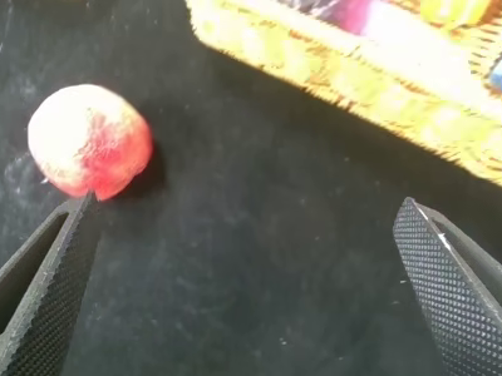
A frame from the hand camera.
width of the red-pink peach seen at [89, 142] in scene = 69 millimetres
